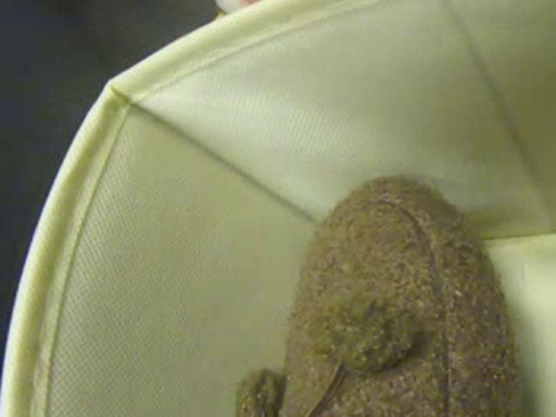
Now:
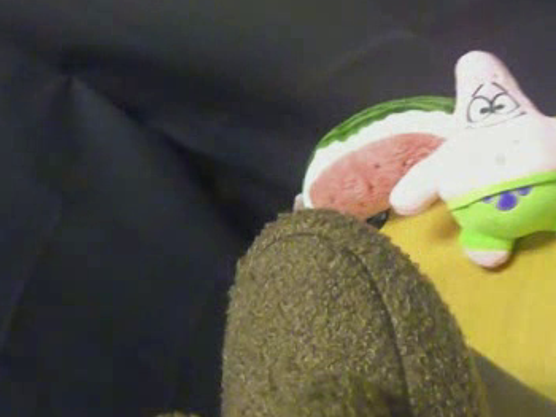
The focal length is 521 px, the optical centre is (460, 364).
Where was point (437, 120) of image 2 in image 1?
out of view
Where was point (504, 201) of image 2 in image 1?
out of view
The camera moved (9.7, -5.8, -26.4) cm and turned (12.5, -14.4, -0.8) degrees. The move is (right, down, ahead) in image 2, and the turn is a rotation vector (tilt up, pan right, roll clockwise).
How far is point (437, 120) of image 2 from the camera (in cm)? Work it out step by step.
Match in image 1: out of view, so can't triangulate
Depth by eye ≈ 52.3 cm
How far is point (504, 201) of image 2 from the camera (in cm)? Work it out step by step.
Match in image 1: out of view, so can't triangulate
Depth by eye ≈ 44.7 cm
